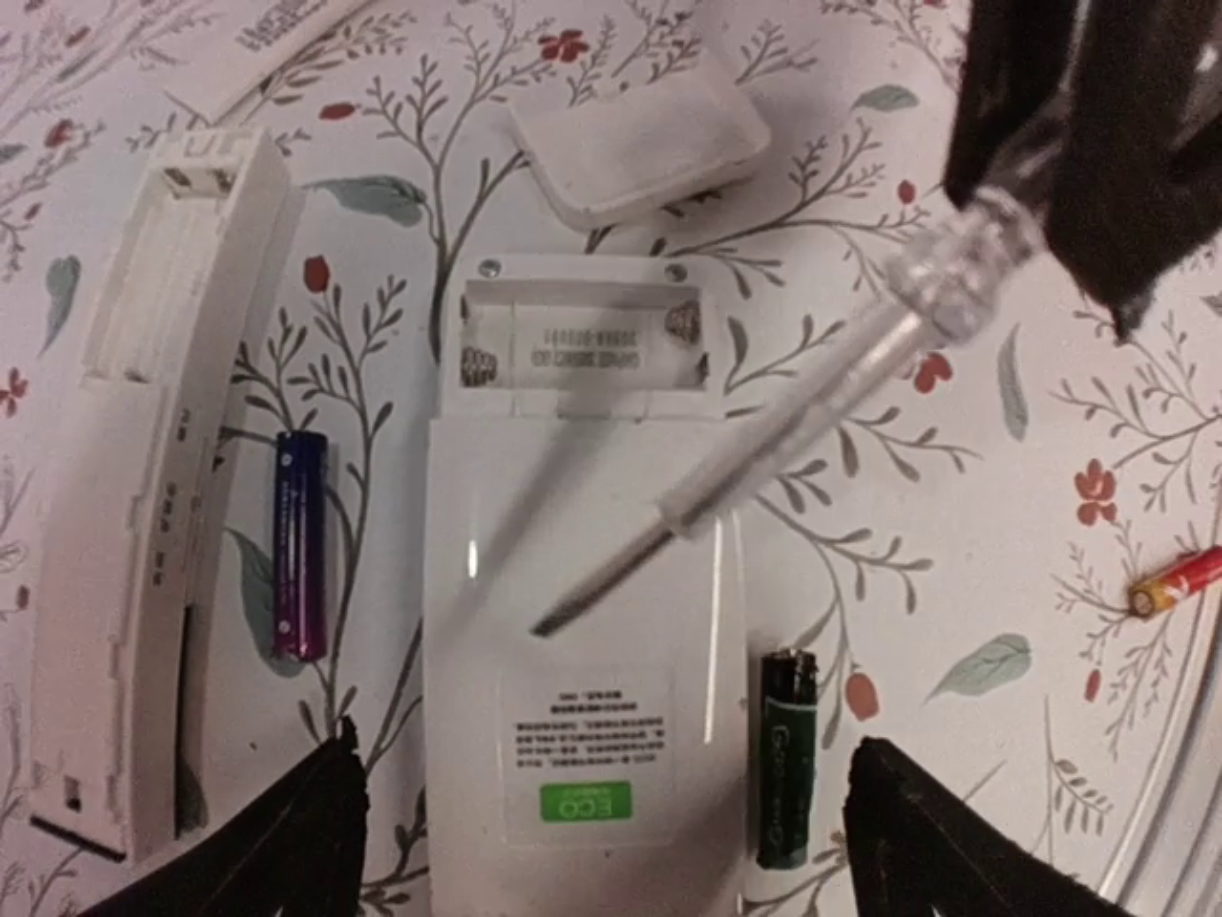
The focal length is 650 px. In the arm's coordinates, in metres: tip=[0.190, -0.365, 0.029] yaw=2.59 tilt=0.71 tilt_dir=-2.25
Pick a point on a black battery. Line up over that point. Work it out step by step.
Black battery: pixel (787, 673)
Spot straight below the gripper: (605, 775)
Error right in the picture: about 0.035 m
Error up in the picture: about 0.016 m
Picture right, in the arm's axes = (cos(yaw), sin(yaw)) = (cos(2.59), sin(2.59)) = (-0.852, 0.524)
Picture up, in the arm's axes = (-sin(yaw), cos(yaw)) = (-0.524, -0.852)
Move = error right * picture right + error up * picture up = 0.035 * (-0.852, 0.524) + 0.016 * (-0.524, -0.852) = (-0.038, 0.005) m
Target = tip + move = (0.190, -0.365) + (-0.038, 0.005) = (0.152, -0.360) m
Length of the move = sqrt((-0.038)^2 + 0.005^2) = 0.038 m
Already lined up (within 0.02 m)? 0.038 >= 0.02, so no
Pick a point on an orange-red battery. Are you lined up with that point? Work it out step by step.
Orange-red battery: pixel (1152, 597)
Spot straight below the gripper: (605, 775)
Error right in the picture: about 0.142 m
Error up in the picture: about 0.021 m
Picture right, in the arm's axes = (cos(yaw), sin(yaw)) = (cos(2.59), sin(2.59)) = (-0.852, 0.524)
Picture up, in the arm's axes = (-sin(yaw), cos(yaw)) = (-0.524, -0.852)
Move = error right * picture right + error up * picture up = 0.142 * (-0.852, 0.524) + 0.021 * (-0.524, -0.852) = (-0.132, 0.057) m
Target = tip + move = (0.190, -0.365) + (-0.132, 0.057) = (0.058, -0.308) m
Length of the move = sqrt((-0.132)^2 + 0.057^2) = 0.144 m
Lined up (within 0.02 m)? 0.144 >= 0.02, so no
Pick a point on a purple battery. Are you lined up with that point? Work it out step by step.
Purple battery: pixel (298, 530)
Spot straight below the gripper: (605, 775)
Error right in the picture: about -0.055 m
Error up in the picture: about 0.040 m
Picture right, in the arm's axes = (cos(yaw), sin(yaw)) = (cos(2.59), sin(2.59)) = (-0.852, 0.524)
Picture up, in the arm's axes = (-sin(yaw), cos(yaw)) = (-0.524, -0.852)
Move = error right * picture right + error up * picture up = -0.055 * (-0.852, 0.524) + 0.040 * (-0.524, -0.852) = (0.026, -0.063) m
Target = tip + move = (0.190, -0.365) + (0.026, -0.063) = (0.216, -0.428) m
Length of the move = sqrt(0.026^2 + (-0.063)^2) = 0.068 m
Lined up (within 0.02 m)? 0.068 >= 0.02, so no
